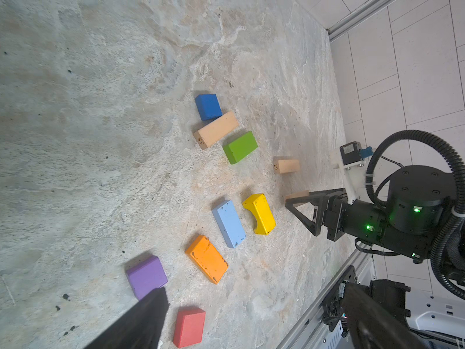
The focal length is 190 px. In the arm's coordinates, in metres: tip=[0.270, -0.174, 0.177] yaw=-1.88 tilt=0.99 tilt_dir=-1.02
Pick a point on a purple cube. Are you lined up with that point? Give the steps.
Purple cube: pixel (146, 275)
Going straight down, the gripper lands at: (147, 265)
Gap right in the image ≈ 0.000 m
Gap up in the image ≈ -0.009 m
Image right, in the arm's axes = (cos(yaw), sin(yaw)) = (cos(-1.88), sin(-1.88)) = (-0.304, -0.953)
Image up, in the arm's axes = (-sin(yaw), cos(yaw)) = (0.953, -0.304)
Move = gap right × image right + gap up × image up = 0.000 × (-0.304, -0.953) + (-0.009) × (0.953, -0.304) = (-0.009, 0.003) m
Goal = tip + move = (0.270, -0.174) + (-0.009, 0.003) = (0.261, -0.171) m
Length of the move = √((-0.009)² + 0.003²) = 0.009 m
Lined up (within 0.02 m)? 0.009 < 0.02, so yes
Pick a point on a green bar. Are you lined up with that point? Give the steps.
Green bar: pixel (243, 146)
Going straight down, the gripper lands at: (147, 265)
Gap right in the image ≈ 0.124 m
Gap up in the image ≈ 0.158 m
Image right, in the arm's axes = (cos(yaw), sin(yaw)) = (cos(-1.88), sin(-1.88)) = (-0.304, -0.953)
Image up, in the arm's axes = (-sin(yaw), cos(yaw)) = (0.953, -0.304)
Move = gap right × image right + gap up × image up = 0.124 × (-0.304, -0.953) + 0.158 × (0.953, -0.304) = (0.113, -0.166) m
Goal = tip + move = (0.270, -0.174) + (0.113, -0.166) = (0.383, -0.340) m
Length of the move = √(0.113² + (-0.166)²) = 0.201 m
Lined up (within 0.02 m)? 0.201 ≥ 0.02, so no
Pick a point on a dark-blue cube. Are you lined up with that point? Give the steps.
Dark-blue cube: pixel (206, 101)
Going straight down, the gripper lands at: (147, 265)
Gap right in the image ≈ 0.052 m
Gap up in the image ≈ 0.200 m
Image right, in the arm's axes = (cos(yaw), sin(yaw)) = (cos(-1.88), sin(-1.88)) = (-0.304, -0.953)
Image up, in the arm's axes = (-sin(yaw), cos(yaw)) = (0.953, -0.304)
Move = gap right × image right + gap up × image up = 0.052 × (-0.304, -0.953) + 0.200 × (0.953, -0.304) = (0.175, -0.110) m
Goal = tip + move = (0.270, -0.174) + (0.175, -0.110) = (0.445, -0.284) m
Length of the move = √(0.175² + (-0.110)²) = 0.207 m
Lined up (within 0.02 m)? 0.207 ≥ 0.02, so no
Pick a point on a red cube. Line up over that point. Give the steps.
Red cube: pixel (191, 318)
Going straight down, the gripper lands at: (147, 265)
Gap right in the image ≈ 0.055 m
Gap up in the image ≈ -0.061 m
Image right, in the arm's axes = (cos(yaw), sin(yaw)) = (cos(-1.88), sin(-1.88)) = (-0.304, -0.953)
Image up, in the arm's axes = (-sin(yaw), cos(yaw)) = (0.953, -0.304)
Move = gap right × image right + gap up × image up = 0.055 × (-0.304, -0.953) + (-0.061) × (0.953, -0.304) = (-0.075, -0.034) m
Goal = tip + move = (0.270, -0.174) + (-0.075, -0.034) = (0.195, -0.208) m
Length of the move = √((-0.075)² + (-0.034)²) = 0.082 m
Already lined up (within 0.02 m)? 0.082 ≥ 0.02, so no
